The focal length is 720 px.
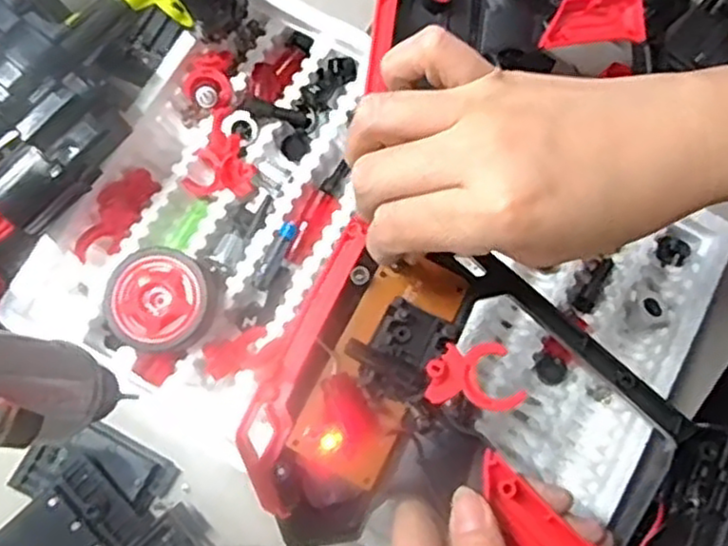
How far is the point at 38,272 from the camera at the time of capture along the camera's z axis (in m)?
0.424

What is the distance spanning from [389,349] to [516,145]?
4.37 inches

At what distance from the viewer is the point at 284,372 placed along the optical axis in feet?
1.026

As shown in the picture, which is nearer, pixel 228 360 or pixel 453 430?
pixel 453 430

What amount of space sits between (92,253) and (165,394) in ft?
0.327

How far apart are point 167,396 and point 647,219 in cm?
28.8

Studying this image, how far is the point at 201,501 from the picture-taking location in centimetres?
43.4

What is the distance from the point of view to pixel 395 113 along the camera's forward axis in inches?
9.80

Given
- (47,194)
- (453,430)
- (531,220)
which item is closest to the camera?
(531,220)

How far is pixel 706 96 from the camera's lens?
25.6 centimetres

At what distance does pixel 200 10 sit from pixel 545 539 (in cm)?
30.1

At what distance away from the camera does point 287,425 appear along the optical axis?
30.9 centimetres

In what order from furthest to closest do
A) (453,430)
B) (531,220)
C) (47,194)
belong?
(47,194) > (453,430) > (531,220)

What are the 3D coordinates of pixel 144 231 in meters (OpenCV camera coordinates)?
(-0.129, -0.025, 0.432)

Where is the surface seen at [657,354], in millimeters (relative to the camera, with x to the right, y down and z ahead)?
(164, 45, 399)

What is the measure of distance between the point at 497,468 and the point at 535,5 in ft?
0.883

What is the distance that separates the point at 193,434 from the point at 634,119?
303mm

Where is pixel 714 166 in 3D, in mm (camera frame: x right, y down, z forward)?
(124, -38, 249)

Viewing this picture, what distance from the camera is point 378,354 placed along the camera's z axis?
0.988 ft

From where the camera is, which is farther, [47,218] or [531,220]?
[47,218]

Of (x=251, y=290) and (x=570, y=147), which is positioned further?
(x=251, y=290)

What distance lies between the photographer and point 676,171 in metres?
0.242

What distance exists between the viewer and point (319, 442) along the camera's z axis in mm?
307
